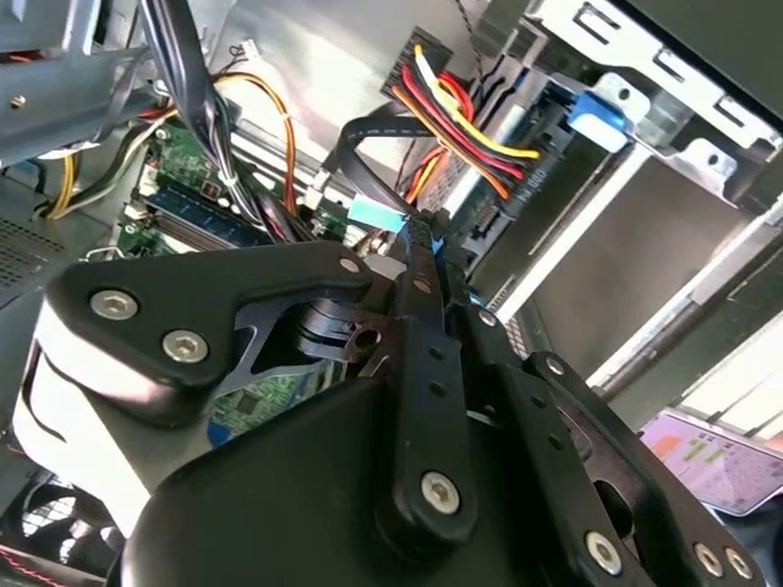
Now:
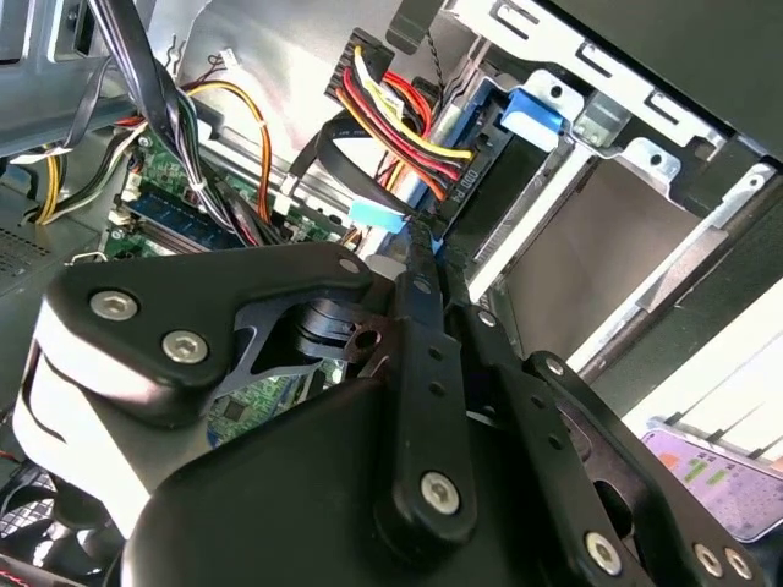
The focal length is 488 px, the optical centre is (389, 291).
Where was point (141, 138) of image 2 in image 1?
[158, 131]
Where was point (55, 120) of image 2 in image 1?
[86, 114]
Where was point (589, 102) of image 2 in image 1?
[652, 104]
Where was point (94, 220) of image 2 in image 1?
[105, 214]
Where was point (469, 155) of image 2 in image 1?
[536, 155]
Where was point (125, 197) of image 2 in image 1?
[144, 191]
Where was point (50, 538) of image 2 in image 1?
[72, 537]
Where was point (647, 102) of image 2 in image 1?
[716, 105]
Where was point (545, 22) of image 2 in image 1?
[626, 28]
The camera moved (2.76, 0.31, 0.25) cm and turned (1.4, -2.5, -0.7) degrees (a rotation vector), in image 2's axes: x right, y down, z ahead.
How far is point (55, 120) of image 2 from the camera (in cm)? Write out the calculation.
In image 1: (86, 114)
Lens distortion: small
Corrected for the turn = (86, 114) rotated by (-1.4, 2.5, 0.7) degrees = (119, 128)
Parallax in x = 119 - 55 = 64 px
Pixels from centre = 119 - 389 = -270 px
Depth = (focal length · move right - pixels from centre · move ahead) / parallax = (488 · 2.76 - (-270) · 0.25) / 64 = (1346.88 - (-67.5)) / 64 = 1414.38 / 64 = 22.1 cm
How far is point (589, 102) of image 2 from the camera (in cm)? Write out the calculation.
In image 1: (652, 104)
Lens distortion: small
Corrected for the turn = (652, 104) rotated by (-1.4, 2.5, 0.7) degrees = (680, 116)
Parallax in x = 680 - 589 = 91 px
Pixels from centre = 680 - 389 = 291 px
Depth = (focal length · move right - pixels from centre · move ahead) / parallax = (488 · 2.76 - 291 · 0.25) / 91 = (1346.88 - 72.75) / 91 = 1274.13 / 91 = 14.0 cm
